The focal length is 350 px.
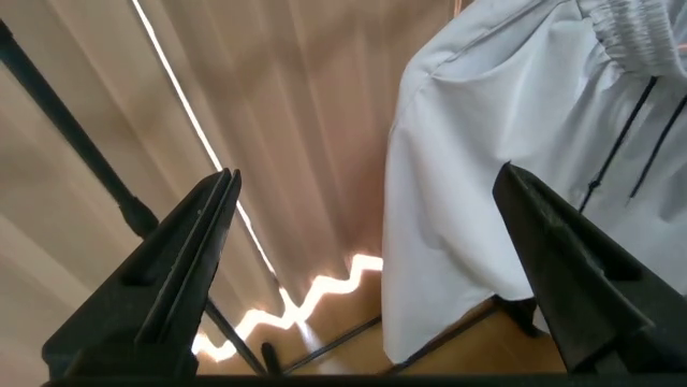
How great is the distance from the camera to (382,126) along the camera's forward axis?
0.794 meters

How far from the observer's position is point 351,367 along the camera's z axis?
40.16 inches

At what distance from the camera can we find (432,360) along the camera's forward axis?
1.031 m

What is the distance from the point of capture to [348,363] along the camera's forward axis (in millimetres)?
1030

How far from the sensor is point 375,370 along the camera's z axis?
1.007m

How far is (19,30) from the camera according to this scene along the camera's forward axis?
0.453 m

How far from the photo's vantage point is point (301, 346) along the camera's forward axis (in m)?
1.083

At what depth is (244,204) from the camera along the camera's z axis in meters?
0.797
